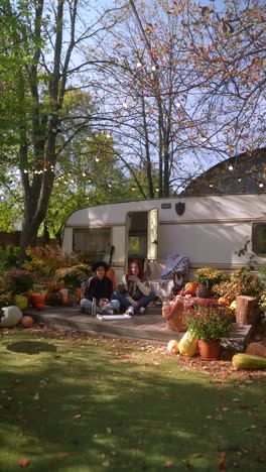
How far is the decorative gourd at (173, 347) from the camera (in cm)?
595.1
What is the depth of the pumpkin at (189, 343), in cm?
574.6
